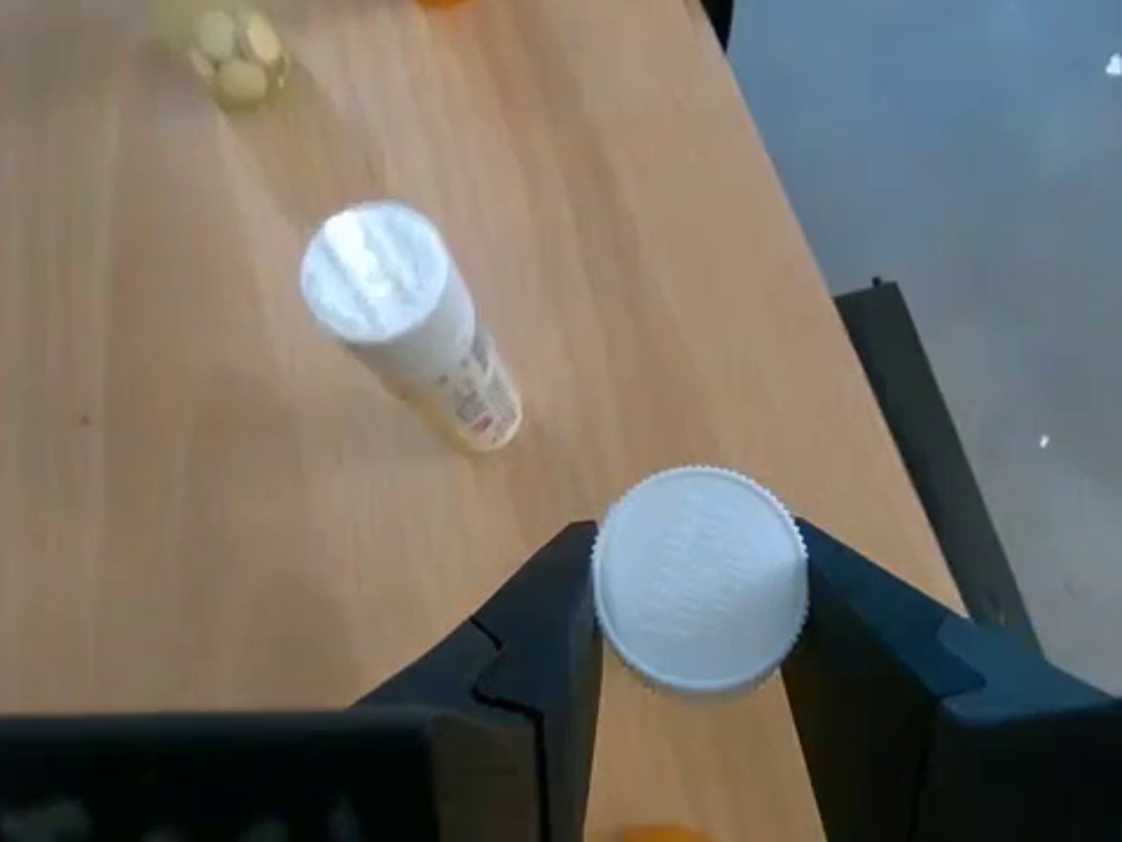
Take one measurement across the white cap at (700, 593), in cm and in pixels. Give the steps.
Real size ≈ 2.6 cm
Opposite edges: (694, 466), (705, 693)
Size in the image = √((705 − 694)² + (693 − 466)²) = 227 px
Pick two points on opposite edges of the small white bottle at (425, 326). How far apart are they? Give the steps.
Real size ≈ 1.6 cm
Opposite edges: (361, 359), (470, 304)
Size in the image = √((470 − 361)² + (359 − 304)²) = 122 px
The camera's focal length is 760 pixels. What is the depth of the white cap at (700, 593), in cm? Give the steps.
Distance from the camera = focal length × real size / size in the image = 760 × 2.6 / 227 = 8.7 cm
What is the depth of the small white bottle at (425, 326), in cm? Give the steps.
Distance from the camera = focal length × real size / size in the image = 760 × 1.6 / 122 = 10.0 cm
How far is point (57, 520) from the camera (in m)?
0.156
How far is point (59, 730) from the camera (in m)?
0.035
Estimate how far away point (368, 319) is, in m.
0.091
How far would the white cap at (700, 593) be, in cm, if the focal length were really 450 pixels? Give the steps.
Distance from the camera = focal length × real size / size in the image = 450 × 2.6 / 227 = 5.2 cm
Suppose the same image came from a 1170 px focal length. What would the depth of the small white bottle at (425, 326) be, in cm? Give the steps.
Distance from the camera = focal length × real size / size in the image = 1170 × 1.6 / 122 = 15.3 cm
